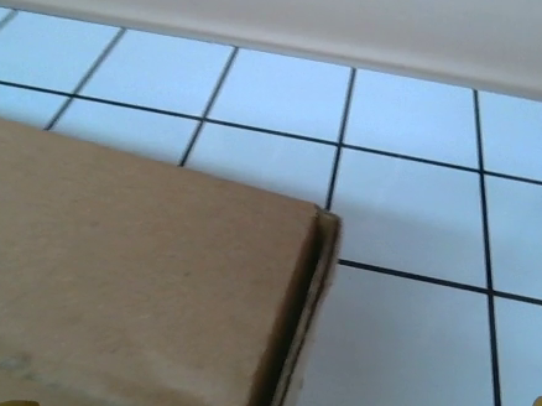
> So how far away from us is pixel (4, 81) in this picture, in metres?
Approx. 0.38 m.
> So how far away from us is pixel (354, 22) in this picture, in metres?
Approx. 0.43 m.
> So how far away from us is pixel (504, 276) in this picture, in metres?
Approx. 0.28 m.
> So how far away from us is pixel (50, 5) in this picture, in metres?
Approx. 0.46 m.
> So how far away from us is pixel (256, 35) in this picture, in metres?
Approx. 0.44 m.
> So how far away from us is pixel (272, 141) in this picture, in metres?
Approx. 0.35 m.
> Along the viewing direction, how far away is pixel (343, 206), in metres?
Approx. 0.31 m.
